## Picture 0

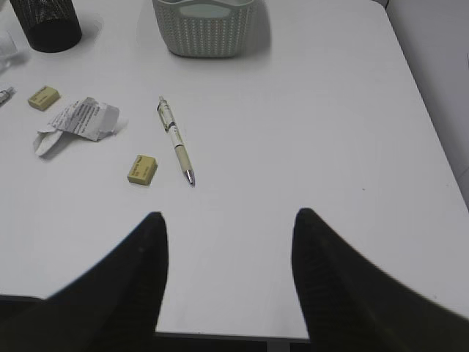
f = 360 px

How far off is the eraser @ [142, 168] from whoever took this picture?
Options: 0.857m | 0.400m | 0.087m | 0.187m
0.400m

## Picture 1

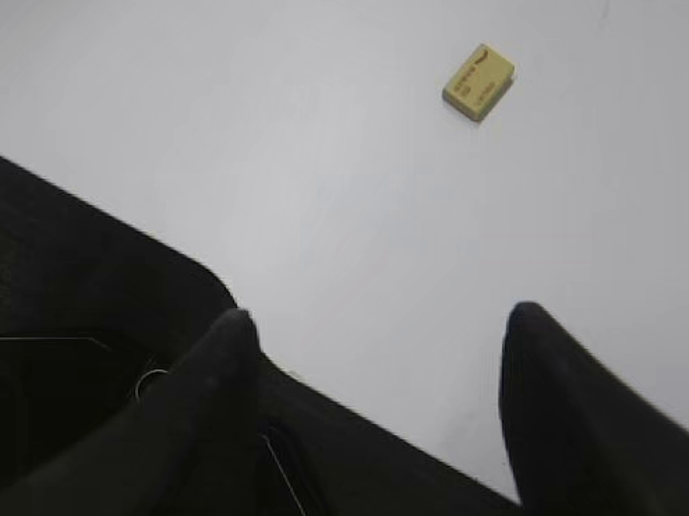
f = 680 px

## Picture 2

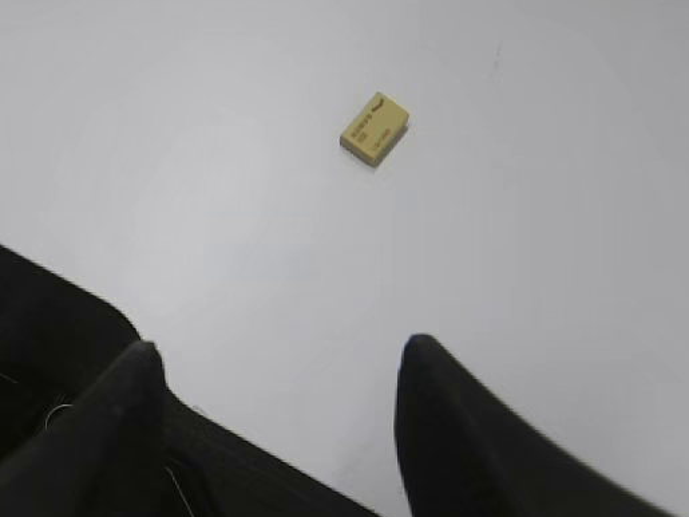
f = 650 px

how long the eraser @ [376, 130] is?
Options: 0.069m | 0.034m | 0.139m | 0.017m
0.034m

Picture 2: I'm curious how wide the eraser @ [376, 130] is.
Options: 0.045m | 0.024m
0.024m

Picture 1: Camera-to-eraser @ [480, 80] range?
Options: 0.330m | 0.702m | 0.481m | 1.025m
0.330m

